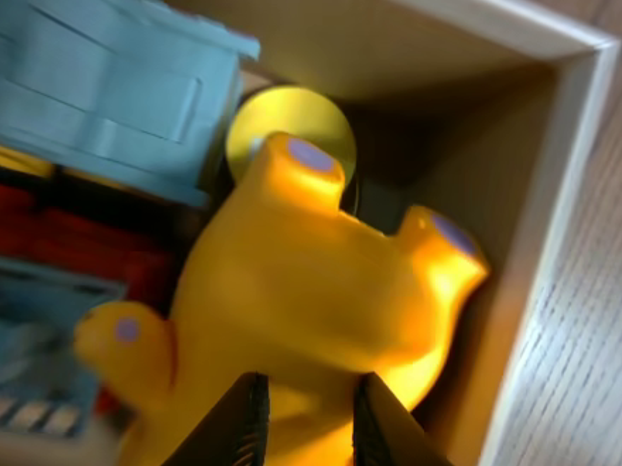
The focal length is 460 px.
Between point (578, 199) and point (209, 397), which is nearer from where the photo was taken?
point (209, 397)

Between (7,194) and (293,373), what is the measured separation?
0.100 m

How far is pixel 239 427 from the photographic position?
0.232 ft

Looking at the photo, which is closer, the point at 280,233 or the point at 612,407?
the point at 280,233

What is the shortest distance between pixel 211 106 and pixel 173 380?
6.9cm

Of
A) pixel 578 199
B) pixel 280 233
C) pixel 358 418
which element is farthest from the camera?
pixel 578 199

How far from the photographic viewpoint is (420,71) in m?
0.128

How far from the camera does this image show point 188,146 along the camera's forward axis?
0.120 m

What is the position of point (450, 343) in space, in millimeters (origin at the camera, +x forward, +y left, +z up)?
(109, -33, -26)

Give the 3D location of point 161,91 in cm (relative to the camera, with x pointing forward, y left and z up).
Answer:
(11.7, 3.8, 3.6)

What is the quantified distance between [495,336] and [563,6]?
174 mm

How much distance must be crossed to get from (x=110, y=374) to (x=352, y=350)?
5.3 centimetres

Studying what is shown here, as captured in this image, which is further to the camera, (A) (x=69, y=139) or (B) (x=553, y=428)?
(B) (x=553, y=428)

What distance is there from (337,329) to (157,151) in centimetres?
6.5

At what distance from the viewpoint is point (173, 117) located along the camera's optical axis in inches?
4.65

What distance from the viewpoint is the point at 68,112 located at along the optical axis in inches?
4.39

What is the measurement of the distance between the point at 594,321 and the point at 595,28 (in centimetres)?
13.2

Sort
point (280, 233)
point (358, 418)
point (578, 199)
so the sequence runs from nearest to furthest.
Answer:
point (358, 418)
point (280, 233)
point (578, 199)

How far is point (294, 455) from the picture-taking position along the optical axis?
0.330 ft

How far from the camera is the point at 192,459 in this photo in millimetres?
60

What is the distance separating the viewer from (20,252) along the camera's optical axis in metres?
0.118

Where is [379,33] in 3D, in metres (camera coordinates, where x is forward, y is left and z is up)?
(0.113, -0.017, 0.049)

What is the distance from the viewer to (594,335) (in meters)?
0.212
